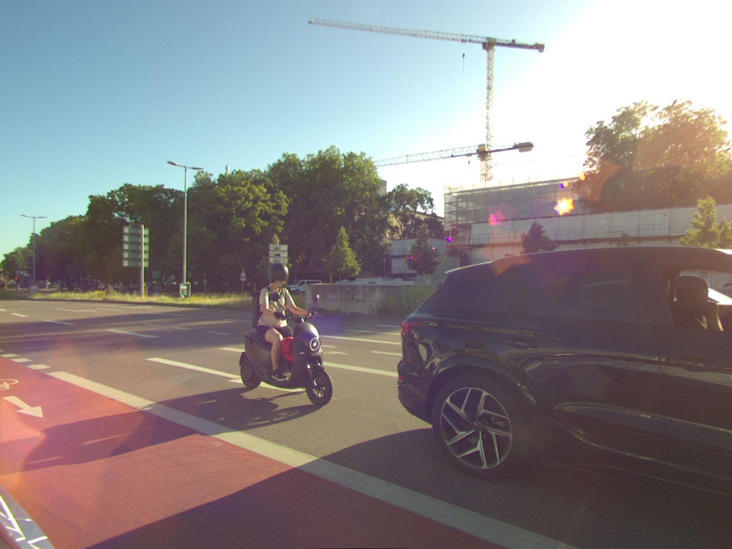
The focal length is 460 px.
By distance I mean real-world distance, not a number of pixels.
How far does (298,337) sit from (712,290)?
4284 mm

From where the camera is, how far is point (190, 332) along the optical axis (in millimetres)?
13360

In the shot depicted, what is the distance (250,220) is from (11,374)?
2257 inches

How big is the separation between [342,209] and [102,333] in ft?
222

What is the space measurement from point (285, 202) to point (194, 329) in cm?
5720

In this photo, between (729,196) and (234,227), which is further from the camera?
(234,227)

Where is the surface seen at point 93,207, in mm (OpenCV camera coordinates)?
(-47764, -11342, 79350)

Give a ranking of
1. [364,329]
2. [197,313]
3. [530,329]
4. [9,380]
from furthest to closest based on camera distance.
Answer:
[197,313] → [364,329] → [9,380] → [530,329]

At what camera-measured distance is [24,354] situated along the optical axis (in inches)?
373

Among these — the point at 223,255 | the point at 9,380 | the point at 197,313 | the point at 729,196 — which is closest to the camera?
the point at 9,380

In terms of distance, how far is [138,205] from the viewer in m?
73.4

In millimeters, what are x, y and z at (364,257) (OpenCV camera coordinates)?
(-297, -2766, 78175)

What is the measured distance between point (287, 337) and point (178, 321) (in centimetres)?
1249

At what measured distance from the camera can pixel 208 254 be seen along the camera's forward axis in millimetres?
59781

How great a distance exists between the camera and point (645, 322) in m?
2.81

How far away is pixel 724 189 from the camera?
46.5 metres

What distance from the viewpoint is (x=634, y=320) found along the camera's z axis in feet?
9.43

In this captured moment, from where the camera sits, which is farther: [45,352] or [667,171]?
[667,171]

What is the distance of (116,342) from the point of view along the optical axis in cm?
1138

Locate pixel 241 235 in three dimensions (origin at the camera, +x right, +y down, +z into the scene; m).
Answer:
(-17.54, -5.34, 64.02)

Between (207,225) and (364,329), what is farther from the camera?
(207,225)

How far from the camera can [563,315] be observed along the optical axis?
3.07 metres

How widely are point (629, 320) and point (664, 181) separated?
2312 inches
